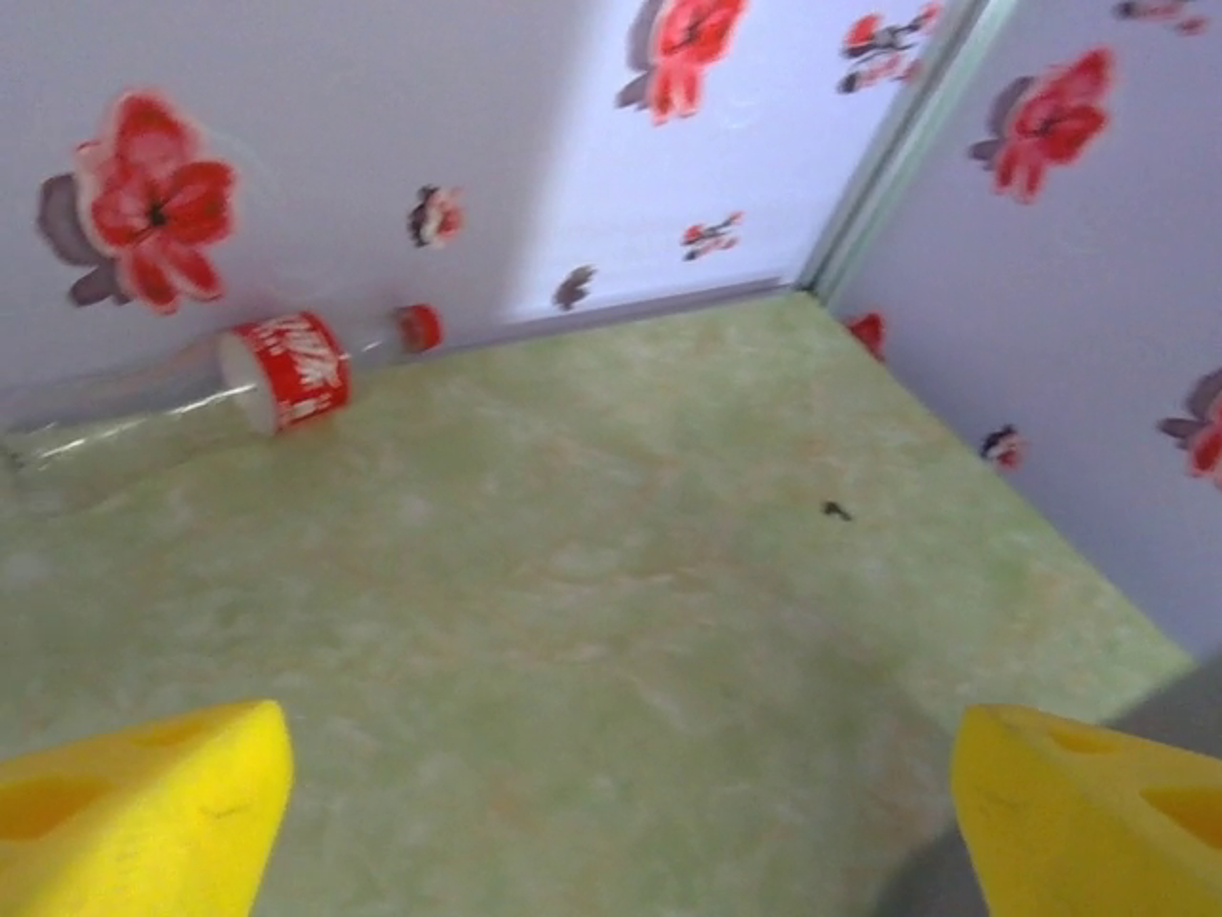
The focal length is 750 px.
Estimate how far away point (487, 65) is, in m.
0.417
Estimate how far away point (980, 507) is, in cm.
59.4
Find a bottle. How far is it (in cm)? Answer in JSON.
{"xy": [83, 438], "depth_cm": 39.6}
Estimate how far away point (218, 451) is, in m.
0.420
